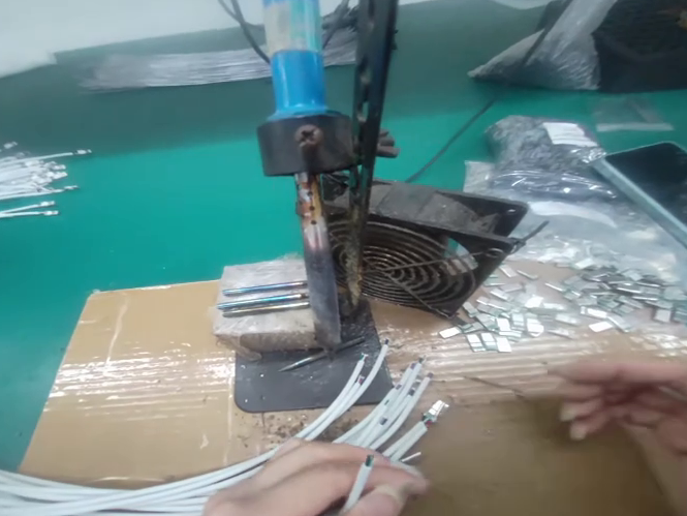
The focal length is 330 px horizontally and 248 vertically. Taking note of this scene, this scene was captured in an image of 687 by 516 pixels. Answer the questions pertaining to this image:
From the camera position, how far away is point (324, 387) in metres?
0.221

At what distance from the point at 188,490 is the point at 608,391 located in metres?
0.237

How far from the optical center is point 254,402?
0.698 feet

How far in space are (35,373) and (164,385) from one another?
0.118 meters

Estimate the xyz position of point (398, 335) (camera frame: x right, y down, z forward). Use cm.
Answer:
(4.1, 7.8, 25.3)

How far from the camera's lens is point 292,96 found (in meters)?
0.107

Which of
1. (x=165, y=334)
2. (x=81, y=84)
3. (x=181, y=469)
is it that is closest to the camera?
(x=181, y=469)

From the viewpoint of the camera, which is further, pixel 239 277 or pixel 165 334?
pixel 165 334

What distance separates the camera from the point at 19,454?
0.186 metres

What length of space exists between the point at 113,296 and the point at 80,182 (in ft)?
0.870

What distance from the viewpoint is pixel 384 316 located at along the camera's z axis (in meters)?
0.263

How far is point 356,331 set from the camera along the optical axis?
251 millimetres

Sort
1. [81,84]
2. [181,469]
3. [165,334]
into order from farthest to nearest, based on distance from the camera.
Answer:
1. [81,84]
2. [165,334]
3. [181,469]

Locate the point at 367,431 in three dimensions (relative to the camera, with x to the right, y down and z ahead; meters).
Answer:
(0.014, 0.140, 0.195)

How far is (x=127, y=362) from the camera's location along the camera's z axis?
0.763ft

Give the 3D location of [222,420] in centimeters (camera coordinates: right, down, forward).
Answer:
(-8.2, 14.8, 20.6)

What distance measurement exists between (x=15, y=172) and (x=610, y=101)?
0.794 meters

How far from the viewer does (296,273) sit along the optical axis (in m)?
0.228

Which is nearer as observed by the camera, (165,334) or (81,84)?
(165,334)

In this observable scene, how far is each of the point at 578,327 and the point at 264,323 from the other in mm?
223

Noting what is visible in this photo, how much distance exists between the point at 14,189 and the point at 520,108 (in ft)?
2.290

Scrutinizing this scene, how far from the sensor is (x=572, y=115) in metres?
0.466
